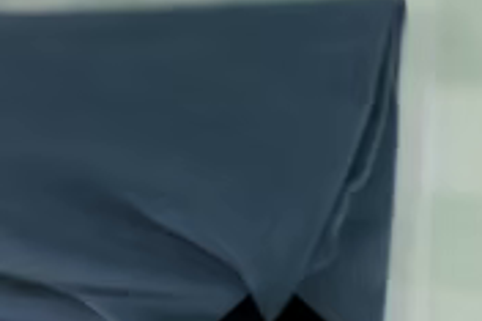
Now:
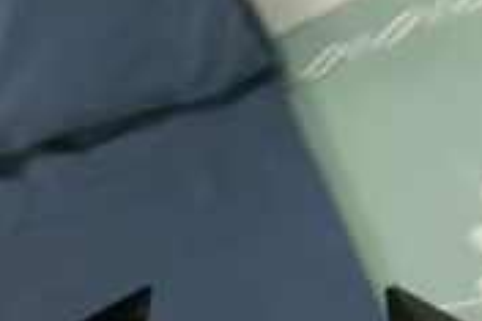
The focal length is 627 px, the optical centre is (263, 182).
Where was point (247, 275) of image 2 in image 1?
out of view
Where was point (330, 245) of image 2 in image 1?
out of view
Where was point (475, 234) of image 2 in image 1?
out of view
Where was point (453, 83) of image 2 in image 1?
out of view
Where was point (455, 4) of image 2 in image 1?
out of view
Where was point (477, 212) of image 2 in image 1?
out of view
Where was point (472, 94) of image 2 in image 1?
out of view
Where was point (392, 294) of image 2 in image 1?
on the gripper
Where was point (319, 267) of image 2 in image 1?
out of view
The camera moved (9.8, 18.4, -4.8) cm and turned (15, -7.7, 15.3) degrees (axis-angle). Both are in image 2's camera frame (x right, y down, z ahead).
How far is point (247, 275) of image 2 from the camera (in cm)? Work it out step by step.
In image 1: out of view, so can't triangulate
Estimated depth ≈ 31.9 cm
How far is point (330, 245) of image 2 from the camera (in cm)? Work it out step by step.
In image 1: out of view, so can't triangulate
Estimated depth ≈ 29.2 cm
